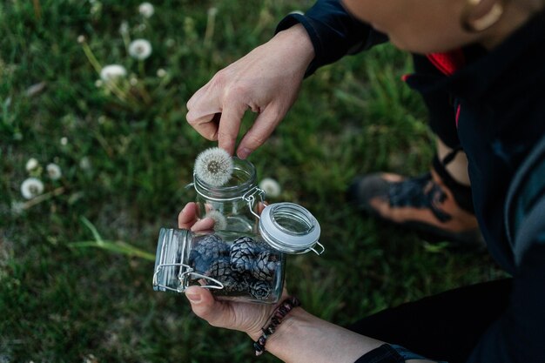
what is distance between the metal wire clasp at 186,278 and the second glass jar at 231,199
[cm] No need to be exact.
Looks like 8 centimeters.
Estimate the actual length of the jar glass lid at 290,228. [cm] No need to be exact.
6 centimeters or so.
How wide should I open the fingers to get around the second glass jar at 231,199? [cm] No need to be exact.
Just about 6 centimeters.
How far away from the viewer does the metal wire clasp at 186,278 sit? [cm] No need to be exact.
It's 72 centimeters away.
